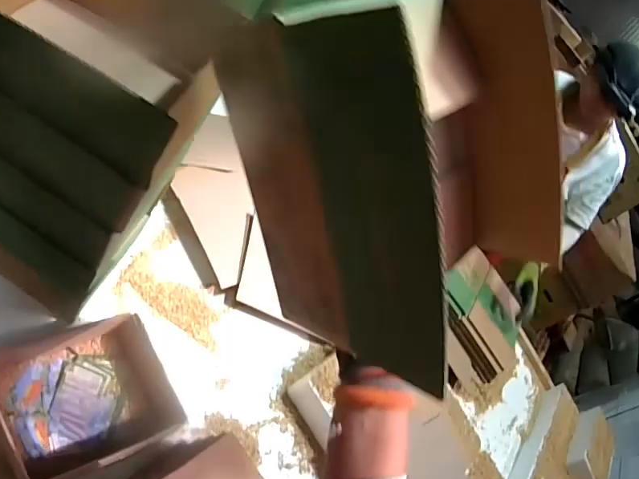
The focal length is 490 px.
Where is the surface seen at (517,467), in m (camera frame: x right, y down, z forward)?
(0.566, 0.572, 1.138)

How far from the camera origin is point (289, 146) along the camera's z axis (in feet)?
1.04

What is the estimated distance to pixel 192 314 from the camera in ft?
2.56

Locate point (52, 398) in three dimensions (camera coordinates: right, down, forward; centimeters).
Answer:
(-34.6, 21.5, 55.9)

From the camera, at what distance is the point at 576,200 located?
1.30m

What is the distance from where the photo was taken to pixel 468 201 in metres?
0.45

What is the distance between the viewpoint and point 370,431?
0.36m

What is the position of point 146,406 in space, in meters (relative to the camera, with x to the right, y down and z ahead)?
(-0.235, 0.237, 0.633)

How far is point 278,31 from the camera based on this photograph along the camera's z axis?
0.28 m

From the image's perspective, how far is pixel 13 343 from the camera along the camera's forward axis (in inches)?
22.39

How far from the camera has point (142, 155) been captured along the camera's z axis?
38.4cm

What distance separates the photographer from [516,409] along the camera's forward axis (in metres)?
1.28

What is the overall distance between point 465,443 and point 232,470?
1.941ft
